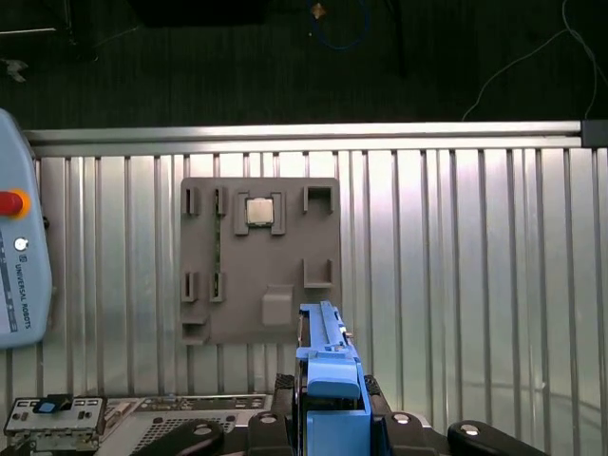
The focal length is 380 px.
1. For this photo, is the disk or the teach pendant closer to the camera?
the disk
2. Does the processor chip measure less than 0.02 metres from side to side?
no
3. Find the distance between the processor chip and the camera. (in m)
0.478 metres
